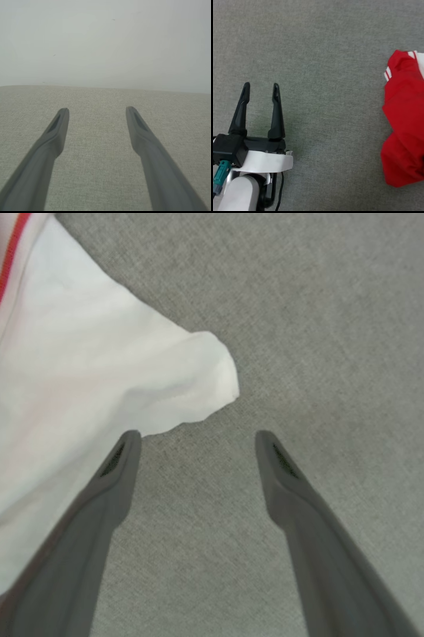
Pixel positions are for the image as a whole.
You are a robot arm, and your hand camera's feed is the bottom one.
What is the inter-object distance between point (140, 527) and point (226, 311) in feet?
0.383

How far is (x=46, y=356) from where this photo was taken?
0.113 meters

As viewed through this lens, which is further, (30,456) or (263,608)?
(263,608)

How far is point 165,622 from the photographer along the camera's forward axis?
0.575 ft

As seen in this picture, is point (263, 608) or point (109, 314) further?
point (263, 608)

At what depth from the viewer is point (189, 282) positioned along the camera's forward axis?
126mm

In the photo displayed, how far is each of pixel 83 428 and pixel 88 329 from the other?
4.1 centimetres

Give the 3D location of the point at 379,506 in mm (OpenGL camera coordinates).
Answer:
(107, -52, -191)

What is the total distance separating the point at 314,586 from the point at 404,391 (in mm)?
153

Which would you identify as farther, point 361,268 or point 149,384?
point 361,268

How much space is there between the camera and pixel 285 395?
0.152m

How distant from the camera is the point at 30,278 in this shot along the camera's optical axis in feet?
0.347

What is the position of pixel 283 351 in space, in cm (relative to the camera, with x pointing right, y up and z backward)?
(3.6, 3.7, -14.6)

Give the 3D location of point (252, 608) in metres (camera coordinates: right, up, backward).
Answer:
(0.026, -0.120, -0.188)

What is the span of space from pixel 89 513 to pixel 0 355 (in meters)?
0.082

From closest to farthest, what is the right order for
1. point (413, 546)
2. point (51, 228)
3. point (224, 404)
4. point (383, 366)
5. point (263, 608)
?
point (51, 228)
point (224, 404)
point (383, 366)
point (263, 608)
point (413, 546)

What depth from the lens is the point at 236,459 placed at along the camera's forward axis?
6.04 inches

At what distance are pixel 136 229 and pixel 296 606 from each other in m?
0.237

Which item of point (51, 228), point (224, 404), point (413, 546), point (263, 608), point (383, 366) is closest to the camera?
point (51, 228)

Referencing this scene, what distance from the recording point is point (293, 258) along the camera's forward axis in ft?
0.447

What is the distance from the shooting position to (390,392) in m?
0.171

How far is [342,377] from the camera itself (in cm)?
15.9
